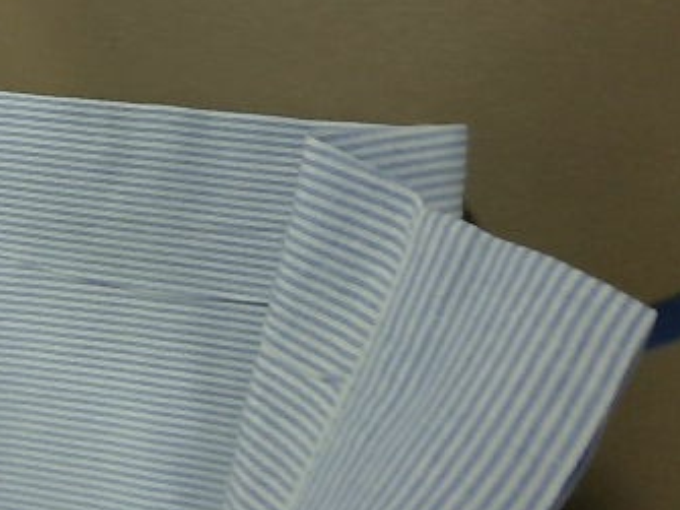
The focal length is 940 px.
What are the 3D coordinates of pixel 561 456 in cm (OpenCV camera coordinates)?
(4.1, 3.8, 18.7)

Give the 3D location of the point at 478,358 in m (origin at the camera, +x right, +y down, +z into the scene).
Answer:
(0.028, 0.021, 0.201)

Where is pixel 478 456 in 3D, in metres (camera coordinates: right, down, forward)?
(0.027, 0.039, 0.192)

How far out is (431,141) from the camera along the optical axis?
242 mm

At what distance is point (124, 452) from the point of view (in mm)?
258

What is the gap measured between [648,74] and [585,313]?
0.253ft

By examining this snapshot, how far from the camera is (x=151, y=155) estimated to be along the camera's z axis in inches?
10.04

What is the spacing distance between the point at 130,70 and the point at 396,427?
0.123m

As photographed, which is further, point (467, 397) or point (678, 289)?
point (678, 289)

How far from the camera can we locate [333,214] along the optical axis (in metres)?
0.238

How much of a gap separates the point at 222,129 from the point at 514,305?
96mm

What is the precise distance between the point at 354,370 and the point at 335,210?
0.133 ft

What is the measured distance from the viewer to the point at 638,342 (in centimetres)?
18.4

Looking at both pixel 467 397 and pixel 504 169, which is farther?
pixel 504 169

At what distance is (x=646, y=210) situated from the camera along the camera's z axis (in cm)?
23.7

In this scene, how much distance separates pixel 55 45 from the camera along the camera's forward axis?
0.855 feet

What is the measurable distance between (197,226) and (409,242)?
0.062 meters

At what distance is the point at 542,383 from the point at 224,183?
4.04 inches

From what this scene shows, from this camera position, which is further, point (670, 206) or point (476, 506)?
point (670, 206)

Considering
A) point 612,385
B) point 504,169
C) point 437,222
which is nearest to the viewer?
point 612,385

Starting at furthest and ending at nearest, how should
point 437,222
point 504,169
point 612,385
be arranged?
point 504,169 → point 437,222 → point 612,385

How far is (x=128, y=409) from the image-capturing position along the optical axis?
0.257 metres

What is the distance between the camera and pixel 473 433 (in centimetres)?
19.5
